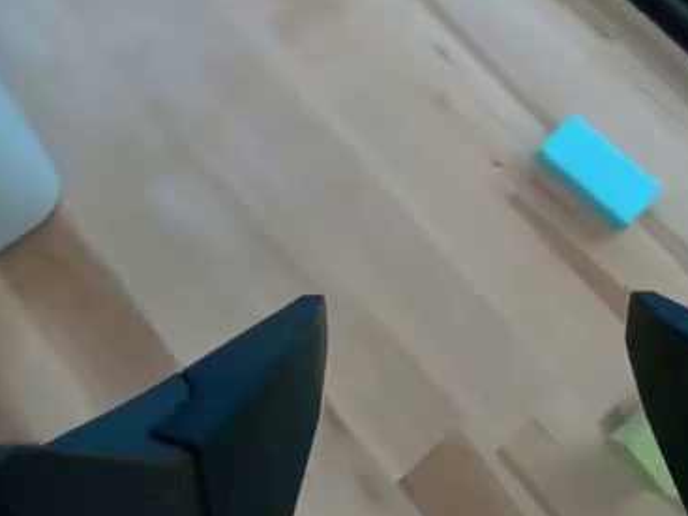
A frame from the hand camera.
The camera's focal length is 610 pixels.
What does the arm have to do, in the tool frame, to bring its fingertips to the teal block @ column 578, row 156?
Right by 6.8 cm / down by 2.9 cm / forward by 21.2 cm

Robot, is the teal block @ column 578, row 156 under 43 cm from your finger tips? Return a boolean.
True

